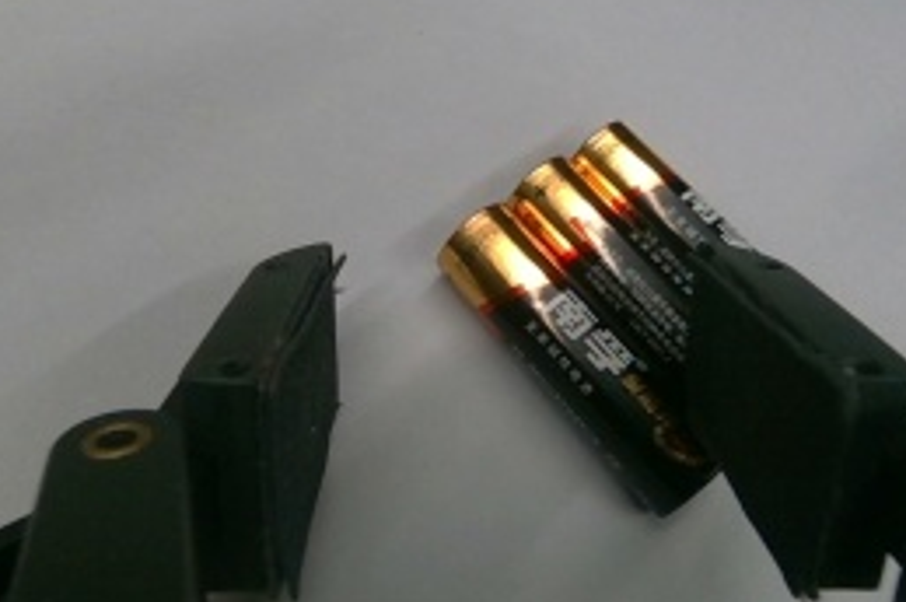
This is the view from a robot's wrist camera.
(1) For my lab report, what is the width of the battery at (512, 285) in inches?
Solution: about 0.5 inches
(2) How much length does the battery at (512, 285) have in inches?
Solution: about 2.0 inches
(3) What's the z-distance of the battery at (512, 285) from the camera in inches?
Solution: about 4.5 inches
